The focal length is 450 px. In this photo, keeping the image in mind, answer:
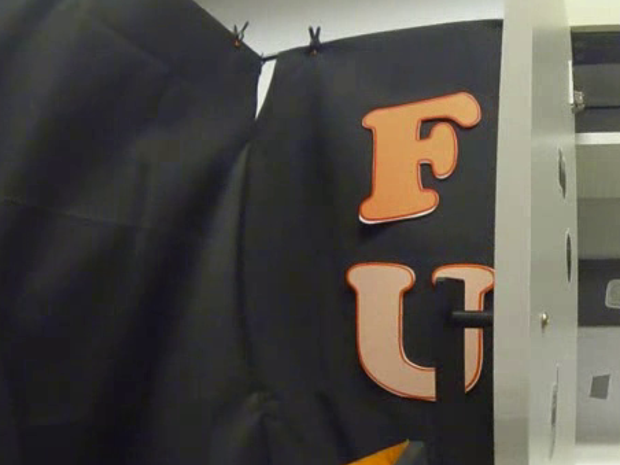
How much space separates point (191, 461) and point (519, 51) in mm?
1018

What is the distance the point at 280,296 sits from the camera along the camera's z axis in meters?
1.089

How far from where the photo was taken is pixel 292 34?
160.7cm

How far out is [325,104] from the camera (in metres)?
1.164

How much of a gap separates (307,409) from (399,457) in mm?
959

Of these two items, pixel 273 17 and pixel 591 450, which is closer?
pixel 591 450

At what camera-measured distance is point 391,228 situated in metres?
0.964

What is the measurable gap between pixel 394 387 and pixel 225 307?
0.459 meters

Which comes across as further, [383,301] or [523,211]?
[383,301]

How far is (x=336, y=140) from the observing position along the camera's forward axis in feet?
3.625

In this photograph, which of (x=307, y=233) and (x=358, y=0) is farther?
(x=358, y=0)

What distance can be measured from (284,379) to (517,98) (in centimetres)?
100.5

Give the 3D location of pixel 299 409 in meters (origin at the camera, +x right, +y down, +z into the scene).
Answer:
(-0.063, 0.477, 1.016)

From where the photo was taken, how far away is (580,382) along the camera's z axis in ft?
1.770

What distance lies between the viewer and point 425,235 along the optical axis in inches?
36.01

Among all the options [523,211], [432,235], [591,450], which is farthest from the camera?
[432,235]

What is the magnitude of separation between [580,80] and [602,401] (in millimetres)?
595

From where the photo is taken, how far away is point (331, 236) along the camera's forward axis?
1044 millimetres

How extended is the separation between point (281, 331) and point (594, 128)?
863 mm

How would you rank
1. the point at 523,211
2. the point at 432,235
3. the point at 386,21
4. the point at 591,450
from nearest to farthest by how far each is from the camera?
the point at 523,211 → the point at 591,450 → the point at 432,235 → the point at 386,21

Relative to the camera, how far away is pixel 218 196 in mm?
1166

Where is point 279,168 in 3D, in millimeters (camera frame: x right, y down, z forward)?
(-91, -189, 1180)

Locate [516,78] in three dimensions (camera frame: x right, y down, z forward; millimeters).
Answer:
(93, -87, 184)
